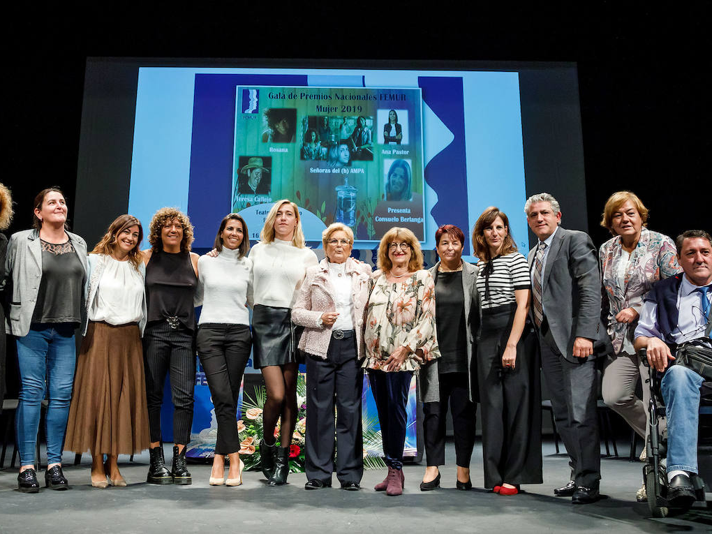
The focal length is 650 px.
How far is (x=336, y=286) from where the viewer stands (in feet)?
10.9

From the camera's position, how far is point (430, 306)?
3251 millimetres

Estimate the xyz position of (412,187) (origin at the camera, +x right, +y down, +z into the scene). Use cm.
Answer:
(46, -66, 540)

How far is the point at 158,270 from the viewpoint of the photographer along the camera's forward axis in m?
3.42

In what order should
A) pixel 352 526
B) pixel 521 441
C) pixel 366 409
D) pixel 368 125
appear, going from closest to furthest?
pixel 352 526 < pixel 521 441 < pixel 366 409 < pixel 368 125

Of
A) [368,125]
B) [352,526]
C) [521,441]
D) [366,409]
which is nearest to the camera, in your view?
[352,526]

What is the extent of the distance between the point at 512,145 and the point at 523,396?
9.87 feet

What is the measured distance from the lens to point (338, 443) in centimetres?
328

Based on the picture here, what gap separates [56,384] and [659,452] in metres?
2.73

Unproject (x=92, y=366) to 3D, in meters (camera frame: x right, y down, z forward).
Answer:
(-1.33, 0.50, 3.21)

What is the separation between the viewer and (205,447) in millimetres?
4394

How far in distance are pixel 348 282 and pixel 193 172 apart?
8.36 feet

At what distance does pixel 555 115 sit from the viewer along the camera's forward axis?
569 cm

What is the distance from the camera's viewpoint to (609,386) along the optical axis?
3.20m

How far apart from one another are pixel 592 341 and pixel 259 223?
9.93 feet

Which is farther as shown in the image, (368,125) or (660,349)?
(368,125)

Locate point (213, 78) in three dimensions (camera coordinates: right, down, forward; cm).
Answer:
(-123, -163, 556)

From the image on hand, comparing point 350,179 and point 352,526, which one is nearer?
point 352,526

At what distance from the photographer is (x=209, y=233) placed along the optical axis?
17.3 ft

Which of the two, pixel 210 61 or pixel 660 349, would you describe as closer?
pixel 660 349

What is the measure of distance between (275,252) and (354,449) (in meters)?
1.12

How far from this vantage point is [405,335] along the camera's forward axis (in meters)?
3.20

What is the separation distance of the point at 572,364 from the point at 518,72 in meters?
3.48
